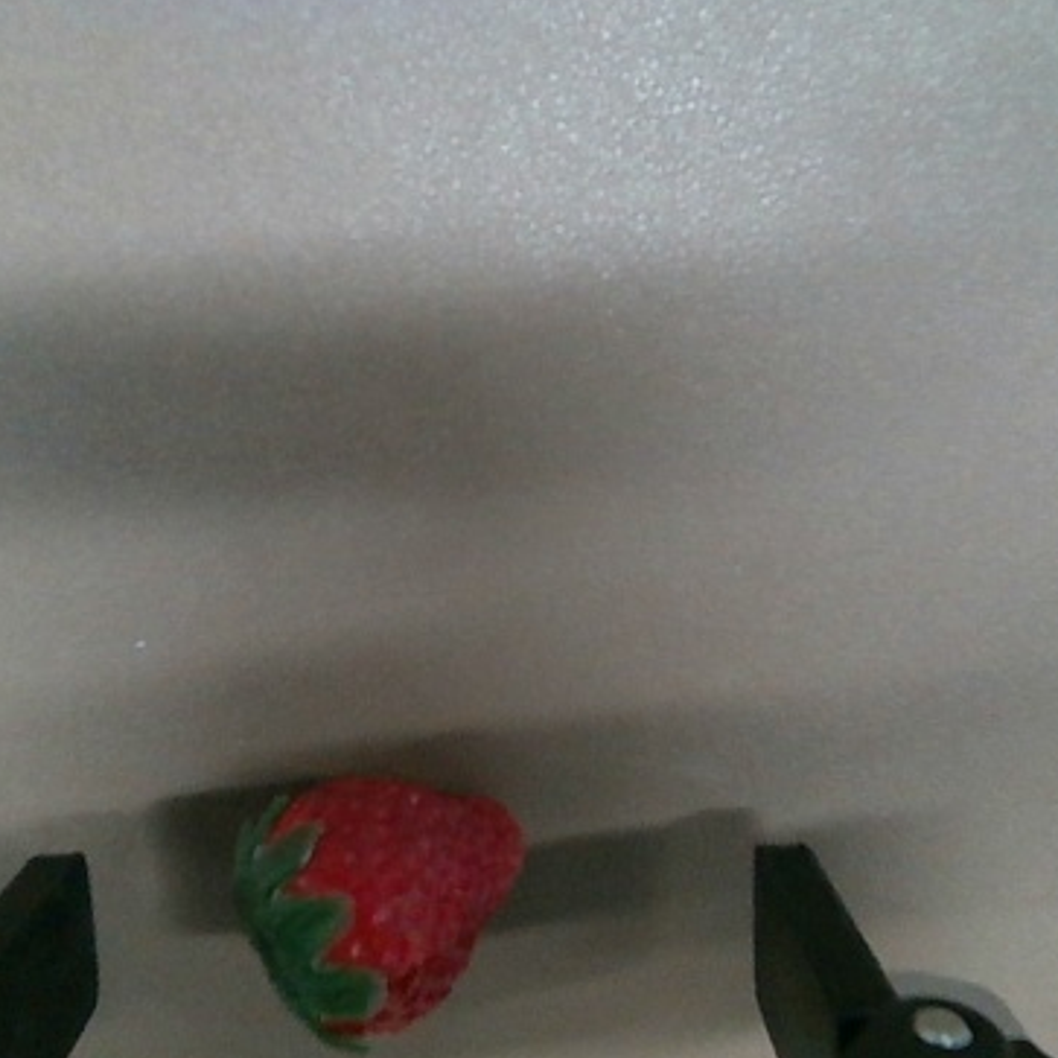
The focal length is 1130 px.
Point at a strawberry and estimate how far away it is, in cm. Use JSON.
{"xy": [377, 902], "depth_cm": 13.2}
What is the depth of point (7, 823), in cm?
15.4
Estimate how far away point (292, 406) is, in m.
0.14
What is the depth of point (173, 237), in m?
0.14
